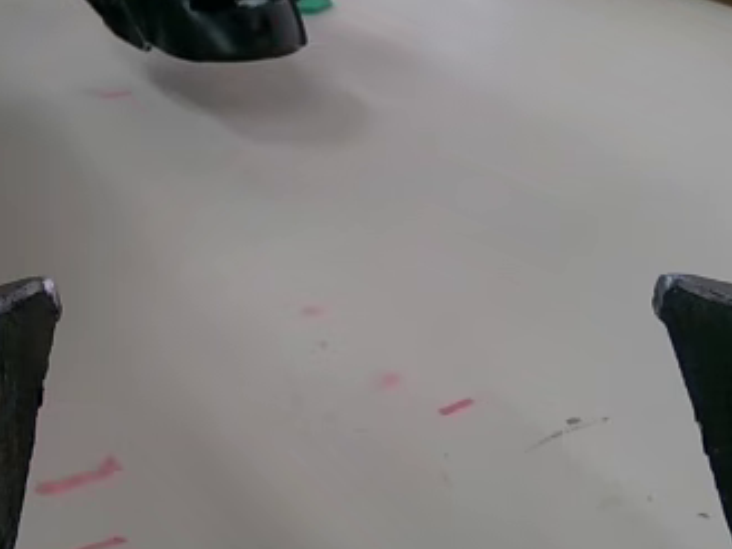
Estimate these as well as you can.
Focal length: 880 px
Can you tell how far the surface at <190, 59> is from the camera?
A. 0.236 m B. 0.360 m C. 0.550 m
B. 0.360 m
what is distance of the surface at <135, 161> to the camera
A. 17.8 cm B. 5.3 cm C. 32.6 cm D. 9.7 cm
C. 32.6 cm
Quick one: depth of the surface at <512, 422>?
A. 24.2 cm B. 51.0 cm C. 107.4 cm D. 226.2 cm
A. 24.2 cm
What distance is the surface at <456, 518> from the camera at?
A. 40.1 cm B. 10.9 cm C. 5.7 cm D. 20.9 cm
D. 20.9 cm
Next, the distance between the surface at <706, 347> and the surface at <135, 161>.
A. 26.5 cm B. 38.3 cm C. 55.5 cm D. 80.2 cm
A. 26.5 cm
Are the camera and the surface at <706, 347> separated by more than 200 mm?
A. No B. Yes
A. No
